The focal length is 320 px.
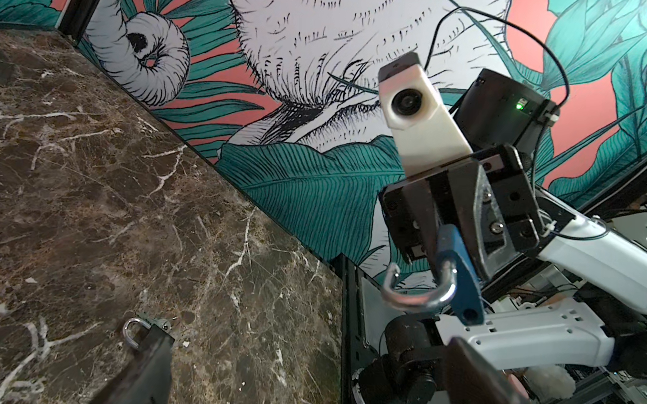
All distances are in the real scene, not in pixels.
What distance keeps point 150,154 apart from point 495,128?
0.489 meters

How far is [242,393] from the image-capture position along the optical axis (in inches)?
14.66

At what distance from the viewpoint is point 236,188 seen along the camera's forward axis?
63.2cm

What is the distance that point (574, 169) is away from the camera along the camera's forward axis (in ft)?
2.216

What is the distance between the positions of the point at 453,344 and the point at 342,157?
0.600 m

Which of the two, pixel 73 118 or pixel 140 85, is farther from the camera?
pixel 140 85

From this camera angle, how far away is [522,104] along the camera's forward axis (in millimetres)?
274

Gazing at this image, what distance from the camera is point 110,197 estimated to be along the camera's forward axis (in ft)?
1.317

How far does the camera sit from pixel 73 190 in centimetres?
36.9

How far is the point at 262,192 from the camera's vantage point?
72.8 cm

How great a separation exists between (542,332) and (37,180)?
61.8 cm

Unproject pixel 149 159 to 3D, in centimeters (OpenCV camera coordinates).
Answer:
(-28.4, -6.7, 50.1)

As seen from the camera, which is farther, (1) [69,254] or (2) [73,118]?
(2) [73,118]

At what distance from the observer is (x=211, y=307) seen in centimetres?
41.4

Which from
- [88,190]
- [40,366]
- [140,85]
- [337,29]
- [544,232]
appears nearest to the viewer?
[544,232]

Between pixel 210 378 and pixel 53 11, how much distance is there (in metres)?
0.665

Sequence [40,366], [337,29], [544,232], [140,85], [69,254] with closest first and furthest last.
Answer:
1. [544,232]
2. [40,366]
3. [69,254]
4. [337,29]
5. [140,85]

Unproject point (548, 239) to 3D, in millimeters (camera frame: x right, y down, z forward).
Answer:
(218, 32, 331)

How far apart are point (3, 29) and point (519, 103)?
697mm

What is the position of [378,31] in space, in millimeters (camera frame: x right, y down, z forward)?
(101, -299, 581)

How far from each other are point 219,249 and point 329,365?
0.232 meters

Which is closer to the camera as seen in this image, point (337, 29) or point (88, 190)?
point (88, 190)

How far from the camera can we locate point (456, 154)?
0.246 m
